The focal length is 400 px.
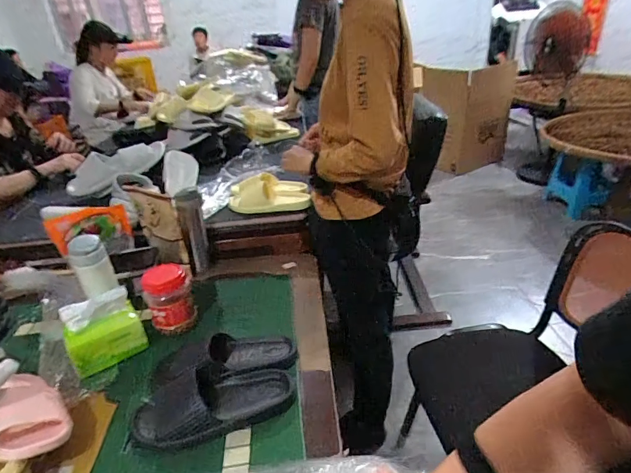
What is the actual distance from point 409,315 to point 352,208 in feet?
3.798

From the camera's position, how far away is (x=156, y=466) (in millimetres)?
612

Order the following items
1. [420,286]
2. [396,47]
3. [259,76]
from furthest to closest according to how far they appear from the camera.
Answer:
[259,76] > [420,286] > [396,47]

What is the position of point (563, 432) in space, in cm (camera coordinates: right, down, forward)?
(19.0, 15.0, 30.8)

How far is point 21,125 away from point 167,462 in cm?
169.9

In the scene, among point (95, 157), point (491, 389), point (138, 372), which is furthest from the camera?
point (95, 157)

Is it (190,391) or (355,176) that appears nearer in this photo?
(190,391)

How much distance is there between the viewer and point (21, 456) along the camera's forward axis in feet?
1.847

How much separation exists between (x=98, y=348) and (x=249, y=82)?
2.294 meters

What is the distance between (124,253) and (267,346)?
523 mm

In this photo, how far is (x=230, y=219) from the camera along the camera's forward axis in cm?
116.4

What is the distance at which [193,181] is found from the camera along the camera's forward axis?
147.6cm

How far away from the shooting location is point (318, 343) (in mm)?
846

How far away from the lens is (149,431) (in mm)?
659

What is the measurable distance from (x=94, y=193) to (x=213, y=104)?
0.645m

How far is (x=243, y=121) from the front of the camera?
5.827ft

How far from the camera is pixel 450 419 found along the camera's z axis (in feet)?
3.722

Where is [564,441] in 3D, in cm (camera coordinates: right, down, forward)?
(19.0, 15.6, 30.7)

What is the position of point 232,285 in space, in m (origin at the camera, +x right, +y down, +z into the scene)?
(-0.210, 0.125, 1.024)

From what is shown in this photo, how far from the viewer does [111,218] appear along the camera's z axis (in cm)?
104.9

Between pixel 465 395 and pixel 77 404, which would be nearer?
pixel 77 404

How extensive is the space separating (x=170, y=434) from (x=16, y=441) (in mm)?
207

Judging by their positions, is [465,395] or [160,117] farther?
[160,117]
